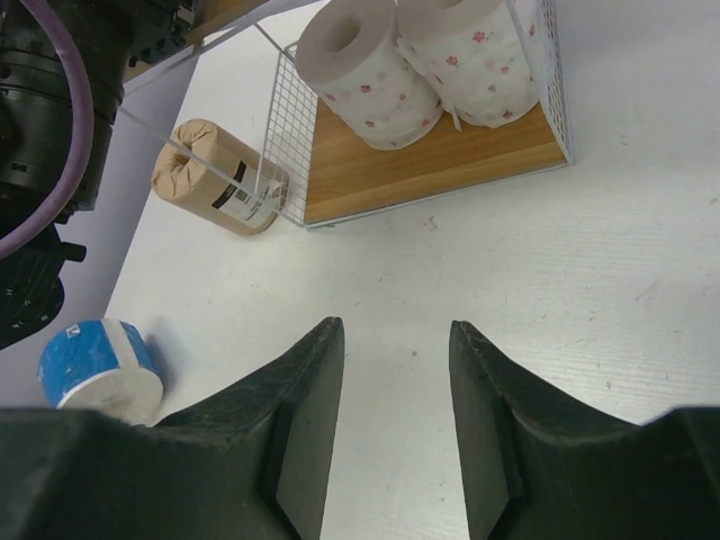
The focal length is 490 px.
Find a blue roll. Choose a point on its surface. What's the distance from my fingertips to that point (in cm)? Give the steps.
Where the fingertips would meet: at (394, 329), depth: about 14.9 cm
Blue roll: at (100, 366), depth: about 52.7 cm
Ahead = object depth - fingertip depth = 52.7 - 14.9 = 37.8 cm
Right of the fingertips: about -32.8 cm
Down from the fingertips: about 8.7 cm
Total distance = sqrt(ahead^2 + right^2 + down^2) = sqrt(37.8^2 + (-32.8)^2 + 8.7^2) = 50.8 cm
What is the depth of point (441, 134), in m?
0.493
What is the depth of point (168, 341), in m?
0.624
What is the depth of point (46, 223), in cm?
23.5
